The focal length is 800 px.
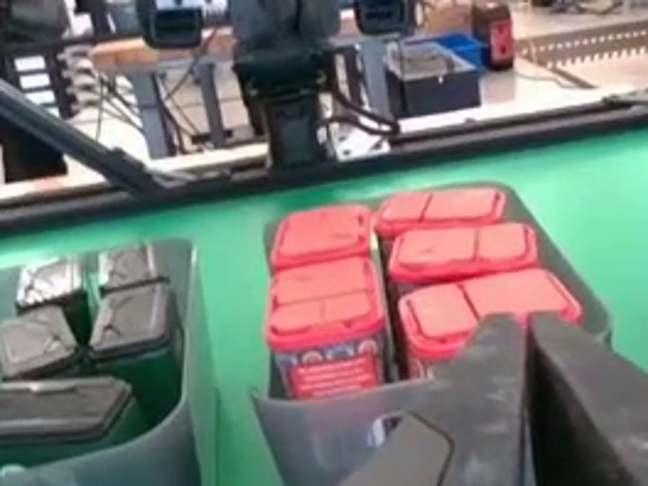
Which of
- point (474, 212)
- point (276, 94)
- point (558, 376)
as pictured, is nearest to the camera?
point (558, 376)

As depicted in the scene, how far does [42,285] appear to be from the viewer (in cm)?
40.4

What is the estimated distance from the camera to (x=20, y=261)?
76.9 centimetres

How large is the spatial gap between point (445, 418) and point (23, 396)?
0.281 meters

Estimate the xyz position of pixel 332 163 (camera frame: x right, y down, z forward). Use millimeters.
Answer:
(11, -79, 791)

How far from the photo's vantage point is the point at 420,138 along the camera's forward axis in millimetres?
843

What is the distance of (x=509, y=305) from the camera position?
324 millimetres

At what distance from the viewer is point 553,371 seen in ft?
0.276

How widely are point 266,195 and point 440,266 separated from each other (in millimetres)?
454

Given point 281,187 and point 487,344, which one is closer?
point 487,344

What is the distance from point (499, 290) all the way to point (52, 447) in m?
0.182

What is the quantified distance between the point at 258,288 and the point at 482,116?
1.257ft

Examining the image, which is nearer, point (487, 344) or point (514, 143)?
point (487, 344)

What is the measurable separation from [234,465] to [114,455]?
0.423 feet

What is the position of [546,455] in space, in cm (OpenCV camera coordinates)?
(2.5, 2.4, 8.8)

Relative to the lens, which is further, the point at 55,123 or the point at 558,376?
the point at 55,123

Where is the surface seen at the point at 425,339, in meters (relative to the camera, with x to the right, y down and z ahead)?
(0.041, 0.038, 0.313)

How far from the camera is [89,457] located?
0.293 meters

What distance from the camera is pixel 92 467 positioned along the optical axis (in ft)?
0.969

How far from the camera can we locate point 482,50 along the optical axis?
405.4cm

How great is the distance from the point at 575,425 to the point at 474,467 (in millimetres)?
17

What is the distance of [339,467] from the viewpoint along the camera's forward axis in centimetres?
31.8

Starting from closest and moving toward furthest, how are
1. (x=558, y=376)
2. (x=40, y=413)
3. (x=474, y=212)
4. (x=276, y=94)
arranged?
(x=558, y=376), (x=40, y=413), (x=474, y=212), (x=276, y=94)
